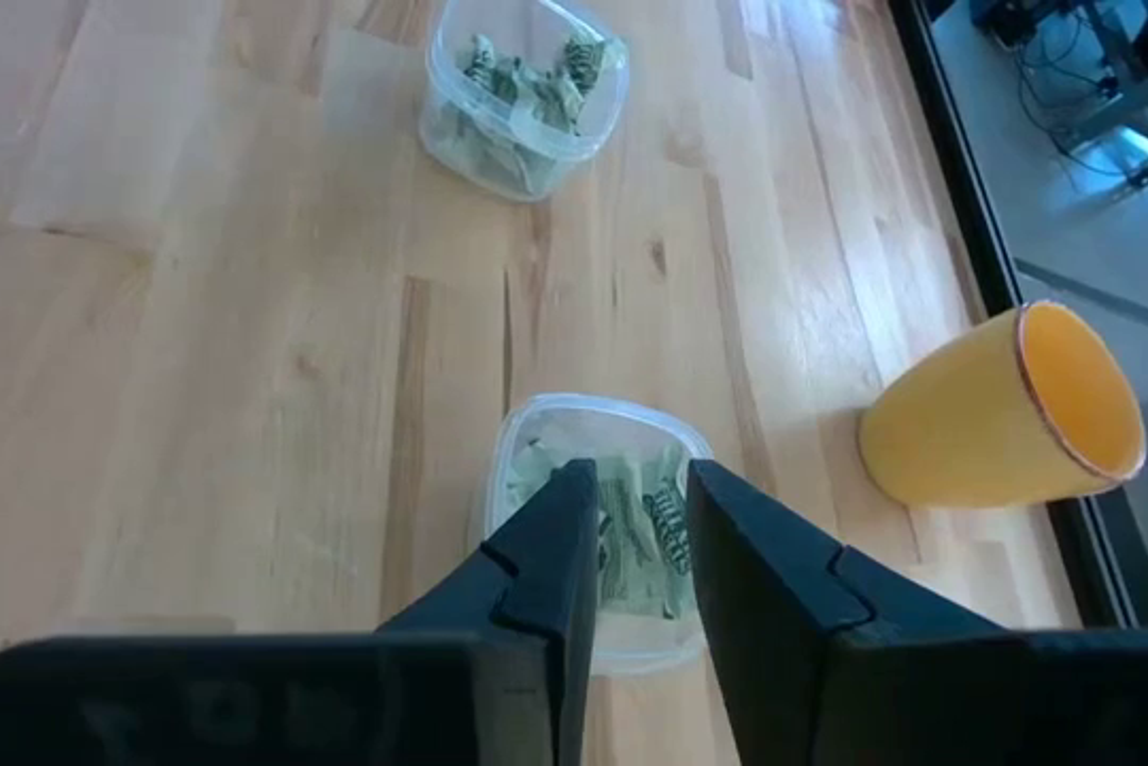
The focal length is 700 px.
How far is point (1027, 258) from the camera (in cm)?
242.0
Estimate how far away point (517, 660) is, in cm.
3.4
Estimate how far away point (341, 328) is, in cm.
26.6
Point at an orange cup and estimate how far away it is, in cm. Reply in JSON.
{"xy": [1004, 426], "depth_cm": 29.2}
